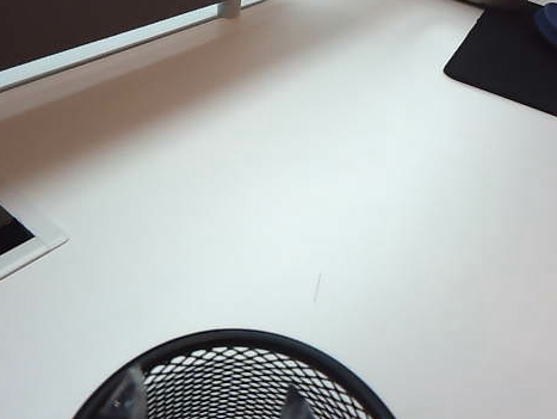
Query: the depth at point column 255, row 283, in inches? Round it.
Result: approx. 12 inches
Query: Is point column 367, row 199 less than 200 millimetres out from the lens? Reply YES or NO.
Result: NO
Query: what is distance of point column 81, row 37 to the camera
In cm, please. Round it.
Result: approx. 41 centimetres
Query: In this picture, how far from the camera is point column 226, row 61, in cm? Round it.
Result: approx. 48 centimetres
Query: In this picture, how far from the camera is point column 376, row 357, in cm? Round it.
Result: approx. 28 centimetres
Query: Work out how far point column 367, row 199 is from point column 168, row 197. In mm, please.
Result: approx. 133 millimetres
